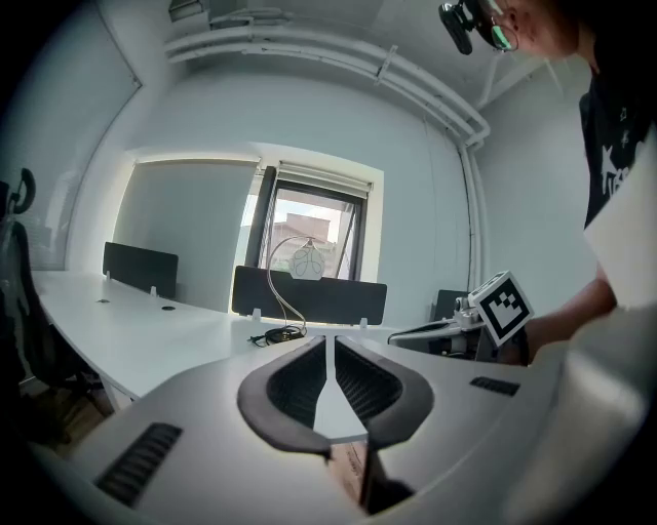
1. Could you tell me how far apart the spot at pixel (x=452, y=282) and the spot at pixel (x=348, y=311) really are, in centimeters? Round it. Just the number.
100
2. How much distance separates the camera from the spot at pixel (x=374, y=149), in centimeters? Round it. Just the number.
93
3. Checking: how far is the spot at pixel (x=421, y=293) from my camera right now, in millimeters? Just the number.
998
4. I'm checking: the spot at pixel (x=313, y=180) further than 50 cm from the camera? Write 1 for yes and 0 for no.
1
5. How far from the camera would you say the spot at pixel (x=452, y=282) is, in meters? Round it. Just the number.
1.10
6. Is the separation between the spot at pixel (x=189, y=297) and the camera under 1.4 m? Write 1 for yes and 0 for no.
1
